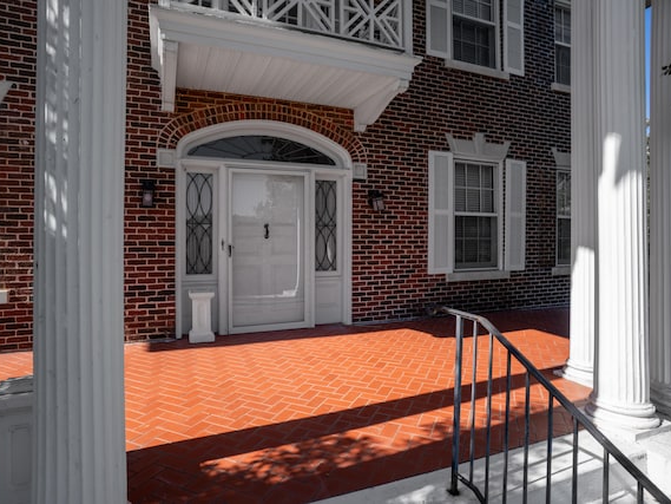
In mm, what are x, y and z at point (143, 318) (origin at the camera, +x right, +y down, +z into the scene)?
(-2507, 860, 5351)

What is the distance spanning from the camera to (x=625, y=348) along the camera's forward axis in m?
2.93

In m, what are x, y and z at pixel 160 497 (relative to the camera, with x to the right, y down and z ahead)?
(-0.94, 1.31, 2.20)

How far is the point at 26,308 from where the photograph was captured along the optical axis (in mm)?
4921

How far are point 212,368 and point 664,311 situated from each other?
408cm

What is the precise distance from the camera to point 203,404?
3.41m

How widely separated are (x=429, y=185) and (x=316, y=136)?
6.99 ft

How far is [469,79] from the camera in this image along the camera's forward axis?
737cm

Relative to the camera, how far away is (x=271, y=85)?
5.54 meters

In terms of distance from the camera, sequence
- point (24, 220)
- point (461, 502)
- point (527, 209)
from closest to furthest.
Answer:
point (461, 502) < point (24, 220) < point (527, 209)

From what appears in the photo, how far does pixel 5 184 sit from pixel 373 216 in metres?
4.84

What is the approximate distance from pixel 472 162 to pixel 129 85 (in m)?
5.62

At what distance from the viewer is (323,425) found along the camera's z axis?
10.0 feet

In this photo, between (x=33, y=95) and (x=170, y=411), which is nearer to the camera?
(x=170, y=411)

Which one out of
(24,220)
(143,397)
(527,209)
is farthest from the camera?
(527,209)

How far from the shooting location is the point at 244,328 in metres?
5.90

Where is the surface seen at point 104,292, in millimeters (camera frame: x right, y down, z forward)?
(-880, 152, 1560)

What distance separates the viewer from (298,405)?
135 inches

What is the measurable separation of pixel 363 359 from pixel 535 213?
5262 mm

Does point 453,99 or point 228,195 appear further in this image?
point 453,99

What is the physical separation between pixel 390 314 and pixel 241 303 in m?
2.46

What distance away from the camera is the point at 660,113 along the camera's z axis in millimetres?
3317

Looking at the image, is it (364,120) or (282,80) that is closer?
(282,80)
